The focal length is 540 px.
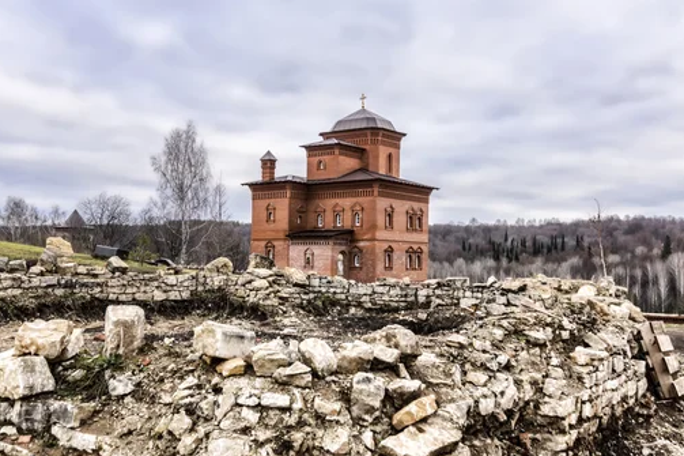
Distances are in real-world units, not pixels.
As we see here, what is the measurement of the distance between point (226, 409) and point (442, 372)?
2.19 m

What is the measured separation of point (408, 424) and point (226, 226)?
40845mm

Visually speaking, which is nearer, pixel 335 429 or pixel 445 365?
pixel 335 429

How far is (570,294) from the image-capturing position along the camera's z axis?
10.8 metres

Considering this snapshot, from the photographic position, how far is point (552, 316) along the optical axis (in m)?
7.82

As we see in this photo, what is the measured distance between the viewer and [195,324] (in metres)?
8.87

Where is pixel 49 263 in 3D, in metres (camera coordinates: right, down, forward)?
(-5.75, 0.70, 10.46)

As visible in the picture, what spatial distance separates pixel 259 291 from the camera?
10535mm

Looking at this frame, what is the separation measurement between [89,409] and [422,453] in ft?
9.03

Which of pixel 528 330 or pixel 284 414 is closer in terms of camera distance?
pixel 284 414

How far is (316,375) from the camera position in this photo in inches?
190

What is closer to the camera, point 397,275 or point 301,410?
point 301,410

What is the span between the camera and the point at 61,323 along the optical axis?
16.5 feet

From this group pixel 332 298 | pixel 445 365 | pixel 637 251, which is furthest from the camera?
pixel 637 251

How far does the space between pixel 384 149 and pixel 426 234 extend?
551 cm

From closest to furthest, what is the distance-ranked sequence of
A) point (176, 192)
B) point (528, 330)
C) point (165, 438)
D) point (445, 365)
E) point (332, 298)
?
point (165, 438), point (445, 365), point (528, 330), point (332, 298), point (176, 192)

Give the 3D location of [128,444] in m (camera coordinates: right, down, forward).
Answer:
(-1.67, 1.69, 4.18)

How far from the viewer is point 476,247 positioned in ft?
263

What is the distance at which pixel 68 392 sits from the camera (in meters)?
4.59

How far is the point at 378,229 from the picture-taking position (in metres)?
28.0

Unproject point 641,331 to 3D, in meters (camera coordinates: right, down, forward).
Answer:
(4.94, 1.71, 9.14)

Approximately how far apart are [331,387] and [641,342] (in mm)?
6713

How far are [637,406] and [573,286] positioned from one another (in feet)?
12.5
